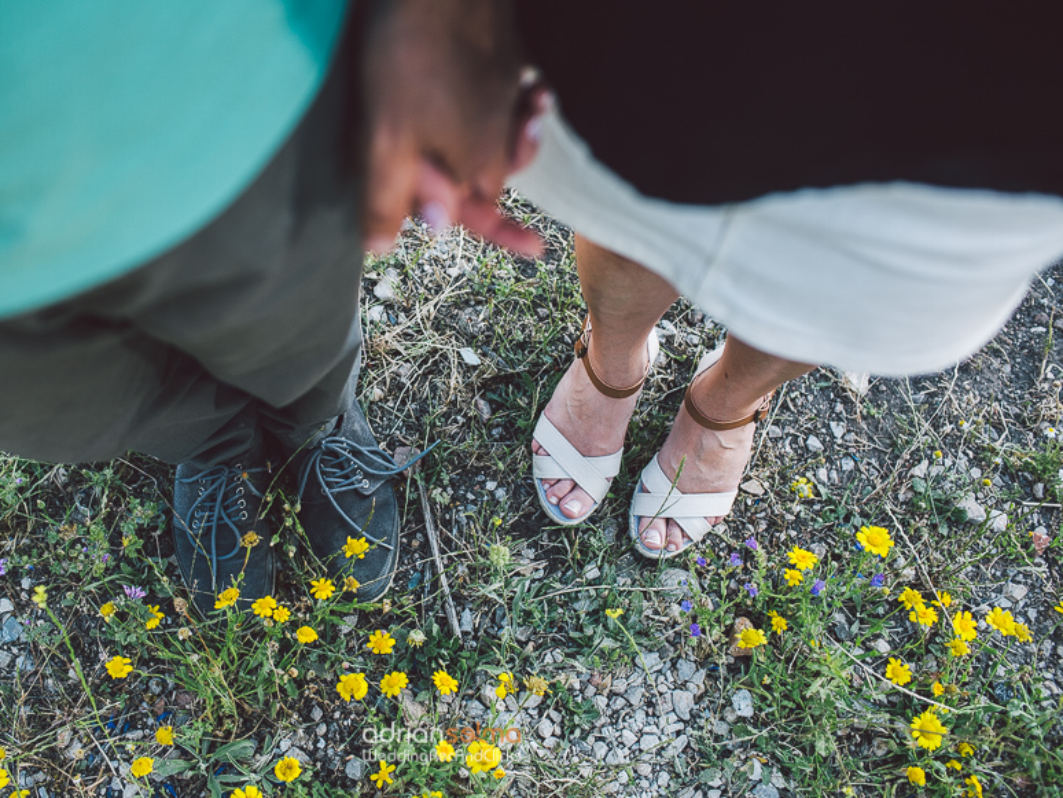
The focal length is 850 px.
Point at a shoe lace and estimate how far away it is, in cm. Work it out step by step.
Position in the image: (350, 473)
Edge pixels: (304, 467), (422, 459)
Size in the image = sqrt((422 - 304)**2 + (467 - 459)**2) = 118 px
Real size ~ 11.2 cm
Distance from the camera = focal length * real size / size in the image = 850 * 11.2 / 118 = 80.7 cm
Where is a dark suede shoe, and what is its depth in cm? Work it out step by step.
Position in the image: (352, 504)
Edge pixels: (350, 399), (366, 600)
Size in the image = sqrt((366 - 350)**2 + (600 - 399)**2) = 202 px
Real size ~ 19.2 cm
Distance from the camera = focal length * real size / size in the image = 850 * 19.2 / 202 = 80.8 cm
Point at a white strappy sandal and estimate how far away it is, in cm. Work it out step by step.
Position in the image: (681, 500)
Edge pixels: (651, 558), (723, 346)
Size in the image = sqrt((723 - 651)**2 + (558 - 346)**2) = 224 px
Real size ~ 21.7 cm
Distance from the camera = focal length * real size / size in the image = 850 * 21.7 / 224 = 82.3 cm
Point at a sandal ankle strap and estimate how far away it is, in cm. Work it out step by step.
Position in the image: (724, 423)
Edge pixels: (686, 409), (767, 414)
Size in the image = sqrt((767 - 686)**2 + (414 - 409)**2) = 81 px
Real size ~ 7.8 cm
Distance from the camera = focal length * real size / size in the image = 850 * 7.8 / 81 = 81.9 cm
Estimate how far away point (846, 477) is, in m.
0.892
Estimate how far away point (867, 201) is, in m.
0.429
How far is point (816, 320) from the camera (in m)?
0.482
